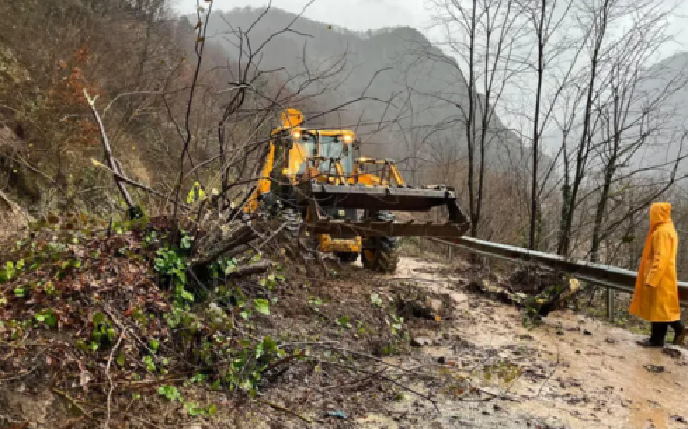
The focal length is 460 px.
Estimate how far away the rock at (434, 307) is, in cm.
566.0
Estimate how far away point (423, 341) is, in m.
4.680
